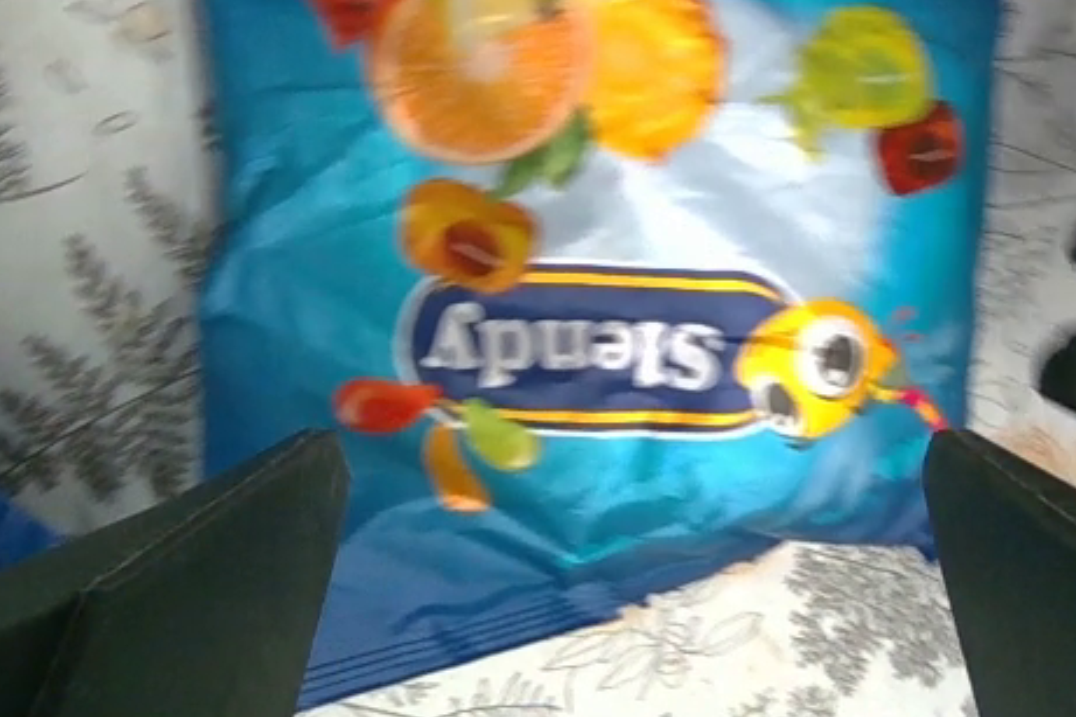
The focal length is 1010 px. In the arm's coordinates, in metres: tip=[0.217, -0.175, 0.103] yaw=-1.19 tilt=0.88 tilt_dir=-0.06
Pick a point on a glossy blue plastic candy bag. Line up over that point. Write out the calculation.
Glossy blue plastic candy bag: at (603, 10)
Going straight down, the gripper lands at: (498, 374)
Gap right in the picture ≈ 0.022 m
Gap up in the picture ≈ 0.074 m
Picture right, in the arm's axes = (cos(yaw), sin(yaw)) = (cos(-1.19), sin(-1.19)) = (0.372, -0.928)
Picture up, in the arm's axes = (-sin(yaw), cos(yaw)) = (0.928, 0.372)
Move = gap right · picture right + gap up · picture up = 0.022 · (0.372, -0.928) + 0.074 · (0.928, 0.372) = (0.077, 0.007) m
New position = tip + move = (0.217, -0.175) + (0.077, 0.007) = (0.294, -0.168) m
Distance to move = √(0.077² + 0.007²) = 0.077 m
Already lined up (within 0.02 m)? 0.077 ≥ 0.02, so no
